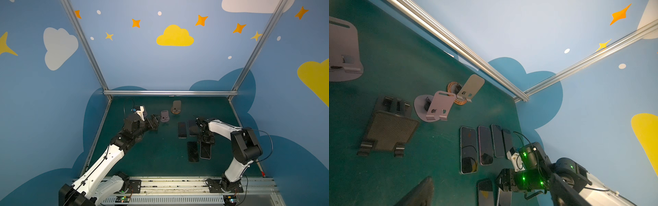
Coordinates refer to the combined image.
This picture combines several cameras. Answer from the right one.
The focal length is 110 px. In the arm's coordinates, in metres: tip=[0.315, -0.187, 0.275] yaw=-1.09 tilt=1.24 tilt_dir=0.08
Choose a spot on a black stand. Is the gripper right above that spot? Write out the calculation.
Black stand: at (389, 128)
Spot straight below the gripper: (394, 191)
Gap right in the image: about -0.060 m
Gap up in the image: about 0.086 m
Image right, in the arm's axes = (cos(yaw), sin(yaw)) = (cos(-1.09), sin(-1.09)) = (0.462, -0.887)
Image up, in the arm's axes = (-sin(yaw), cos(yaw)) = (0.887, 0.462)
Move = gap right * image right + gap up * image up = -0.060 * (0.462, -0.887) + 0.086 * (0.887, 0.462) = (0.049, 0.093) m
Target = tip + move = (0.315, -0.187) + (0.049, 0.093) = (0.364, -0.094) m
Distance to move = sqrt(0.049^2 + 0.093^2) = 0.105 m
Lined up (within 0.02 m)? 0.105 >= 0.02, so no
